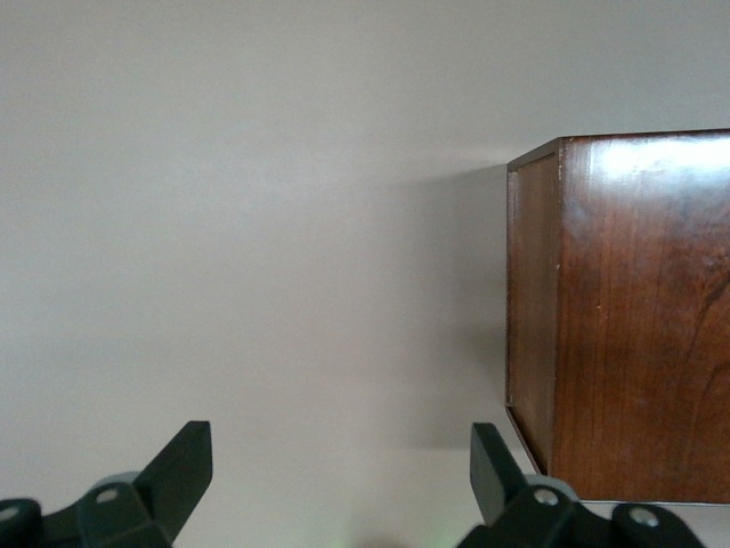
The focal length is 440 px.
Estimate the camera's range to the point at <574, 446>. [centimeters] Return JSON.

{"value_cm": 42.1}

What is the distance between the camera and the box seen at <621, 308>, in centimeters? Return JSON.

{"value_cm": 39.7}

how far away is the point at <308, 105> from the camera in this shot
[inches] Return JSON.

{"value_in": 23.6}

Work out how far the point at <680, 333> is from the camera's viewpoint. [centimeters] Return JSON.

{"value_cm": 39.5}

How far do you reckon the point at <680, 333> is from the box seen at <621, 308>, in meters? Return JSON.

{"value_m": 0.058}

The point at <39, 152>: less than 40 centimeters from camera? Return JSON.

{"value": false}

